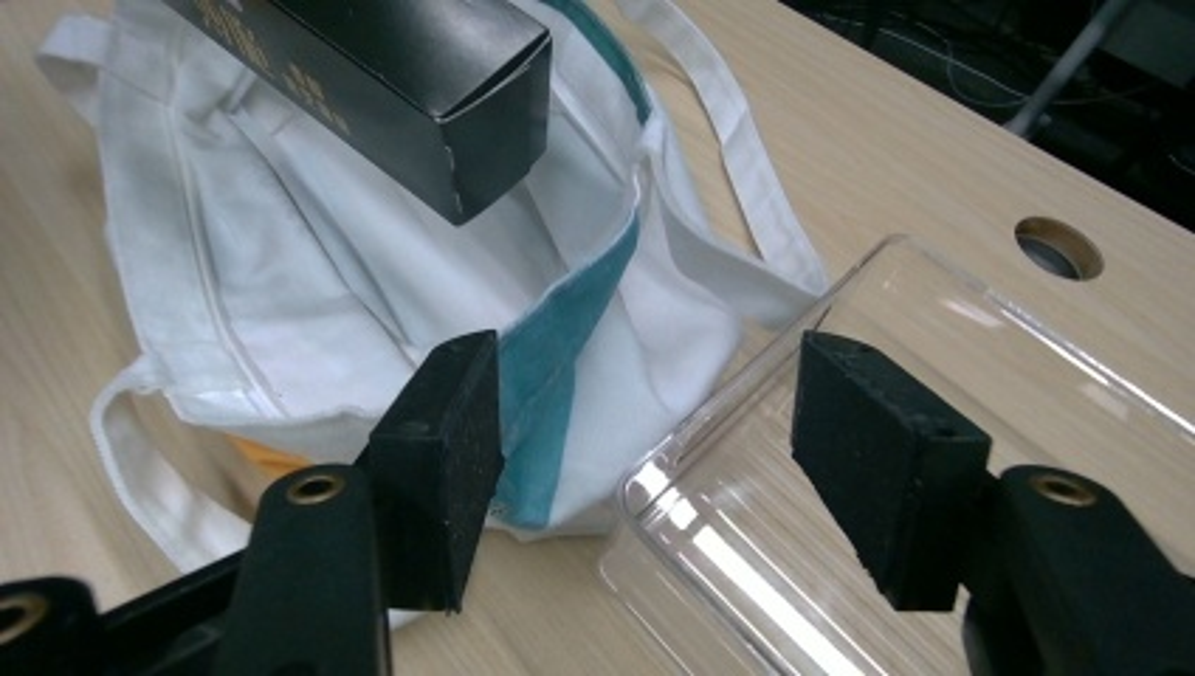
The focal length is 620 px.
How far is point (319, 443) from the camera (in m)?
0.165
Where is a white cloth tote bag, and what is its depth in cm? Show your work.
Pixel: (300, 277)
Edge pixels: (124, 288), (795, 223)
Size in the image = sqrt((795 - 124)**2 + (288 - 223)**2) = 674 px
True size ~ 29.3 cm
Distance = focal length * true size / size in the image = 620 * 29.3 / 674 = 27.0 cm
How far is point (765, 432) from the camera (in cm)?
26.1
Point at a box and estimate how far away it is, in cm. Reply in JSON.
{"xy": [415, 74], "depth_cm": 17.7}
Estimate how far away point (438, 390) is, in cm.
8.0
